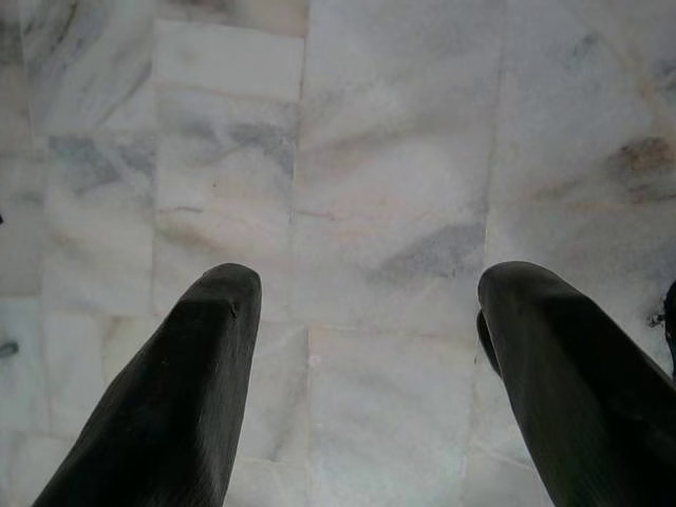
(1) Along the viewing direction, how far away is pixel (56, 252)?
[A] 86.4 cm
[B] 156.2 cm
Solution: [A] 86.4 cm
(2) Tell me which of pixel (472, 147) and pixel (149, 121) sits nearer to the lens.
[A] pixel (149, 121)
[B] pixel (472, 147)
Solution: [B] pixel (472, 147)
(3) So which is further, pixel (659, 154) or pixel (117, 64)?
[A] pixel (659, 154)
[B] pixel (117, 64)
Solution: [B] pixel (117, 64)
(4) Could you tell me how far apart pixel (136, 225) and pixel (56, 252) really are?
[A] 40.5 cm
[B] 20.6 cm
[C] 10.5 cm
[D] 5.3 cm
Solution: [B] 20.6 cm
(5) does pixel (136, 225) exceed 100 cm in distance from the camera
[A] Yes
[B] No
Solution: [B] No
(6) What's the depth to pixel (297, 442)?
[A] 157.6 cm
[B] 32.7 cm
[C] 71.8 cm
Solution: [C] 71.8 cm
